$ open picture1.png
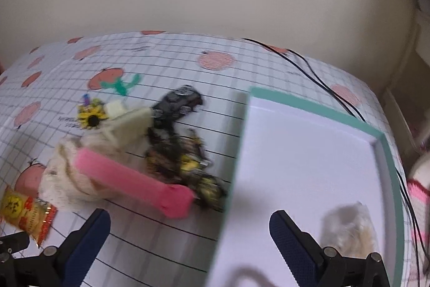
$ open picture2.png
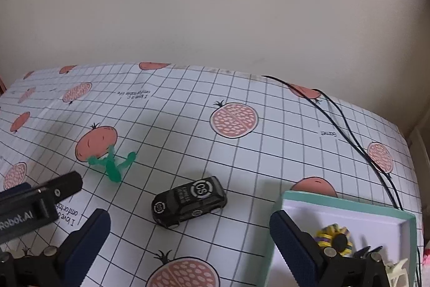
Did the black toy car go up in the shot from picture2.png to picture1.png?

yes

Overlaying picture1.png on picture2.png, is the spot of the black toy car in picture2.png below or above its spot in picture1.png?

below

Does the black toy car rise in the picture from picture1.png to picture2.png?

no

